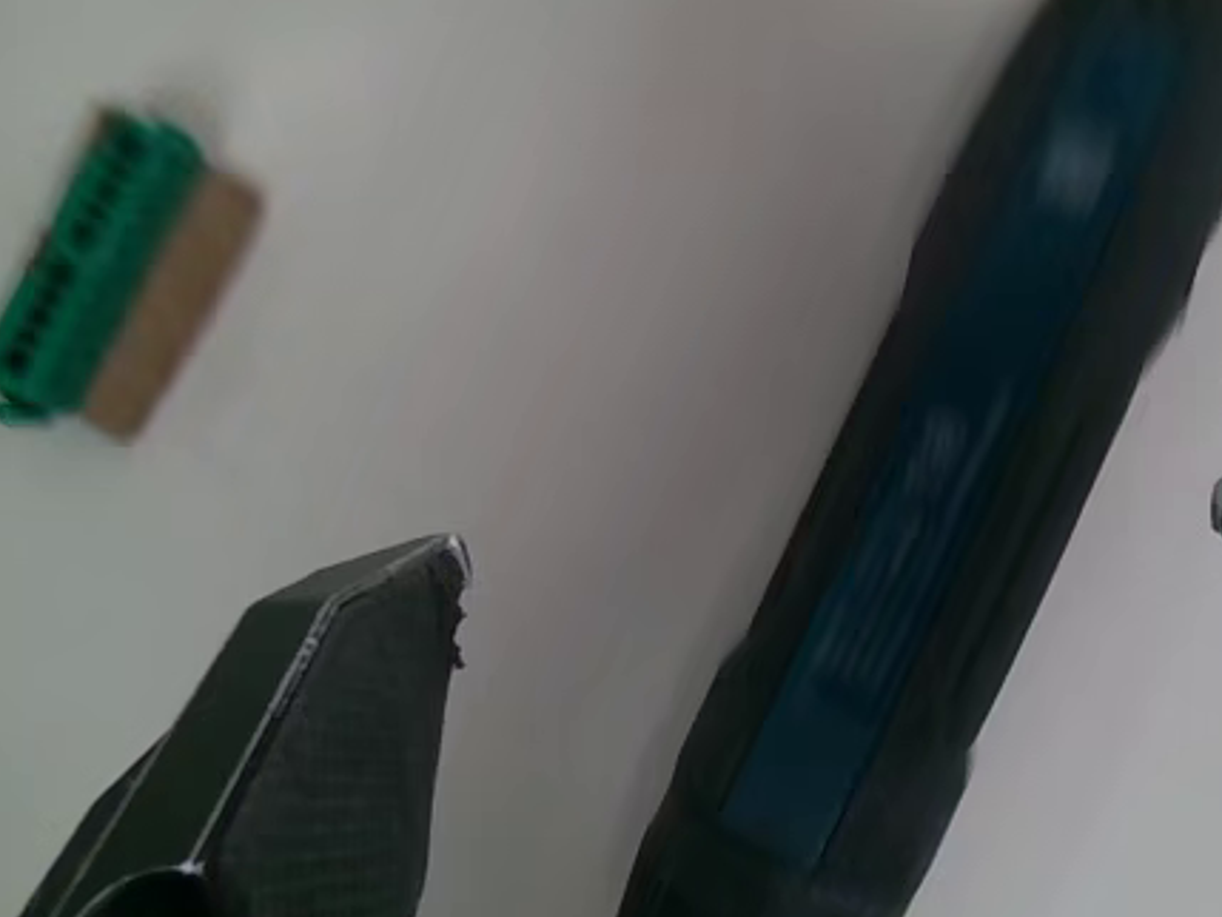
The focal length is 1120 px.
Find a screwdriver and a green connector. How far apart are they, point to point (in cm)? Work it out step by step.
Screwdriver: at (816, 784), depth ~ 14.4 cm
Green connector: at (141, 172), depth ~ 15.8 cm
Gap across the image ~ 12.7 cm
Depth gap = 15.8 - 14.4 = 1.4 cm
Straight-line distance = sqrt(gap across the image**2 + depth gap**2) = sqrt(12.7**2 + 1.4**2) = 12.8 cm
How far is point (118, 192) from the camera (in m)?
0.16
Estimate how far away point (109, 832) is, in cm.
6.1
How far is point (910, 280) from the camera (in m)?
0.15
